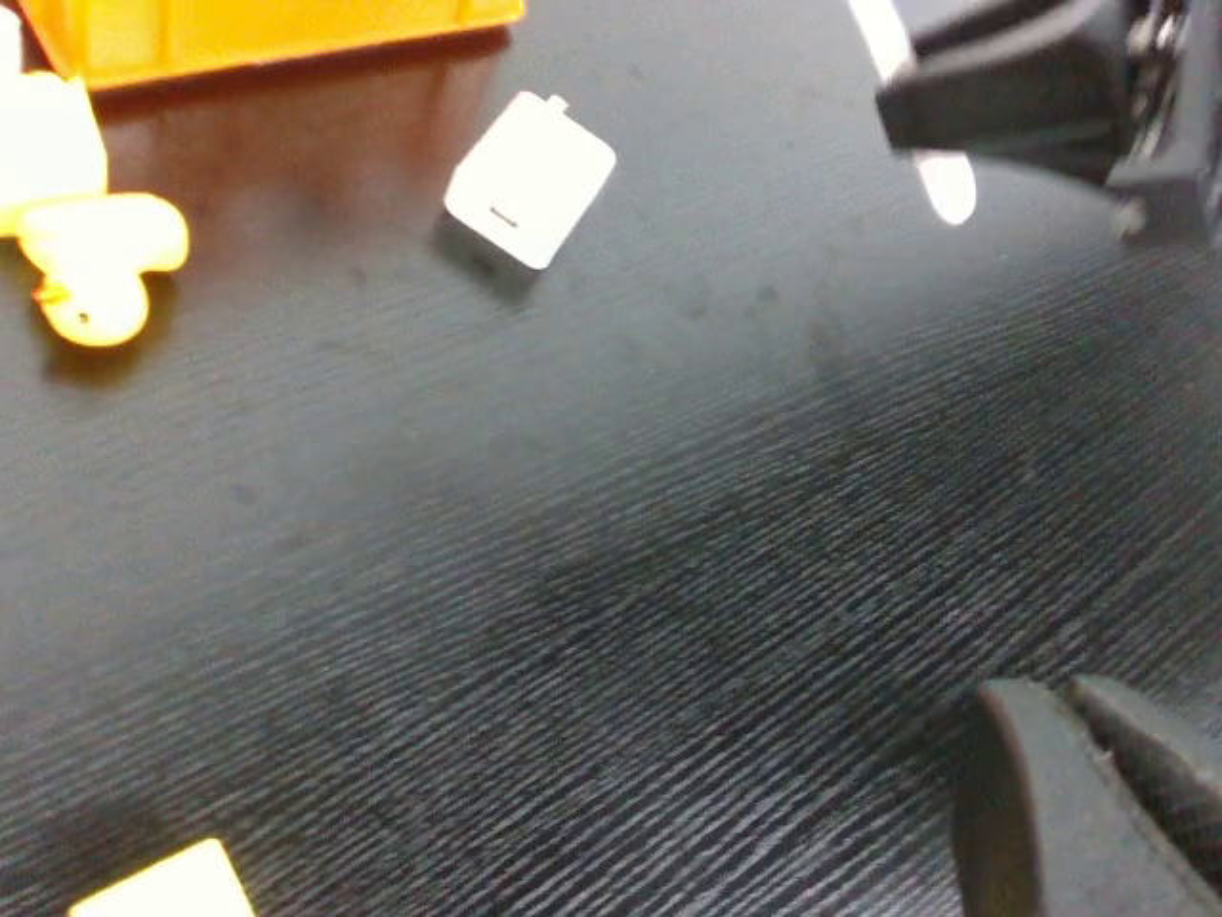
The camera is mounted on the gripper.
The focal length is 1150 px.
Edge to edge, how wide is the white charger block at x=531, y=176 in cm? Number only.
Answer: 4.9
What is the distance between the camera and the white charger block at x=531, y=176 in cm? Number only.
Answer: 45.6
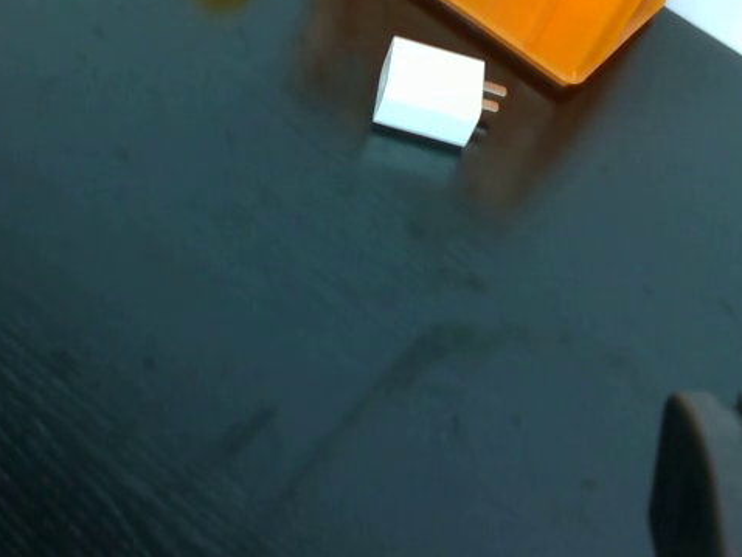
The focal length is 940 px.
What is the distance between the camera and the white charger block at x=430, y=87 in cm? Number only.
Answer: 49.4
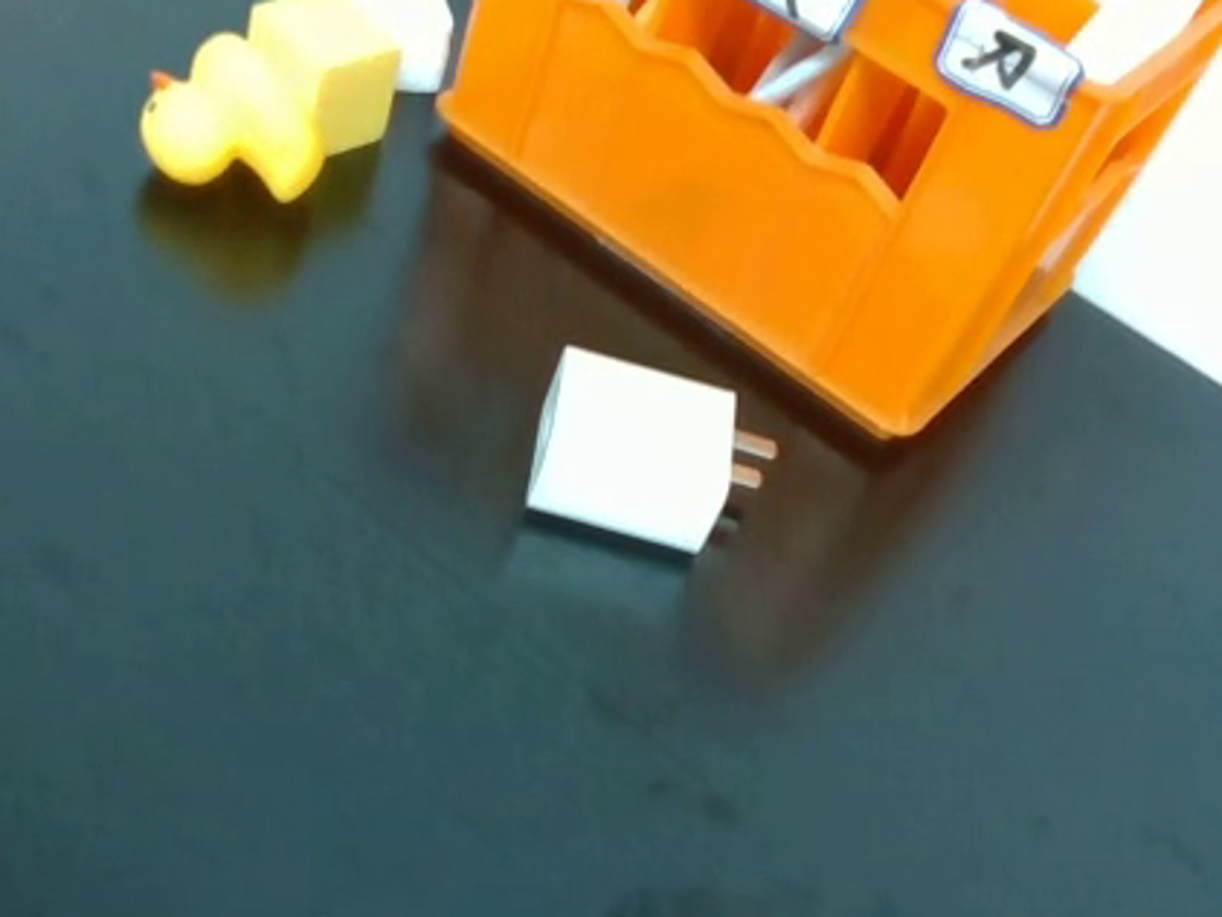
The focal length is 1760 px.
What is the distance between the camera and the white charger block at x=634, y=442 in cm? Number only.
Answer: 49.4
